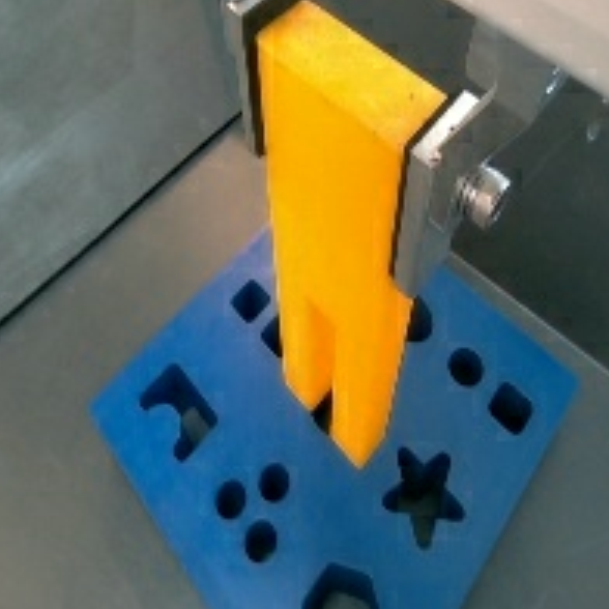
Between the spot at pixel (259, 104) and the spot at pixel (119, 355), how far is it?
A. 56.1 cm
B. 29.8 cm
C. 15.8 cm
B
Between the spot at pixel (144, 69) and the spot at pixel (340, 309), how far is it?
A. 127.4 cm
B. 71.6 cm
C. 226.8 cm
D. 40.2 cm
D
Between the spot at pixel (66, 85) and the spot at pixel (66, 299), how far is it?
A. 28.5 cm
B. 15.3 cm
B
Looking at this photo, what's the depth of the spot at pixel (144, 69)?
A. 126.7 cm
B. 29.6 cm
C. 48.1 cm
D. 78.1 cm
C
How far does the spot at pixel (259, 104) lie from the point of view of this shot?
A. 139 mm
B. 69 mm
A
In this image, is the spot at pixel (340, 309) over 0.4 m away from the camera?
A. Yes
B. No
B
